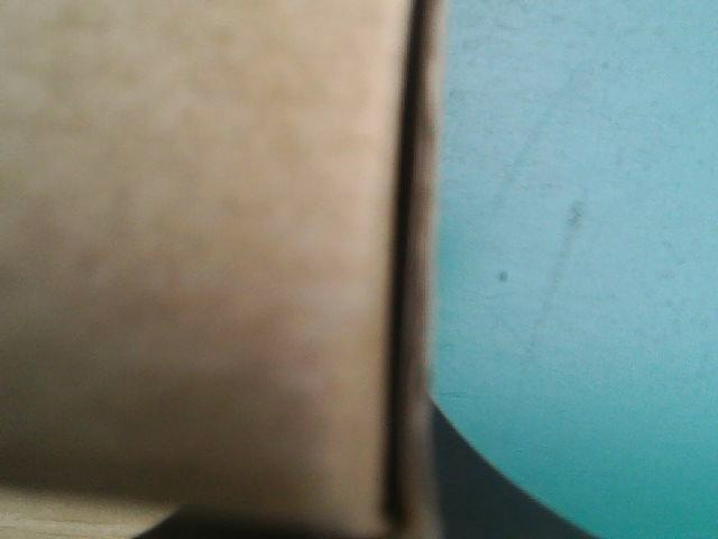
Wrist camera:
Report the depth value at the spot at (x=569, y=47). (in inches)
8.4 inches
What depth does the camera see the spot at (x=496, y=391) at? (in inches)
9.2 inches
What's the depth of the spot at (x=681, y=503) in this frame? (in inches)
9.5 inches
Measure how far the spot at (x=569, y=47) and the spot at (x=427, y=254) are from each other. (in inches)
3.8 inches
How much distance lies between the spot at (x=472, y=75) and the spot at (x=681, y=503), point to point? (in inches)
8.0 inches
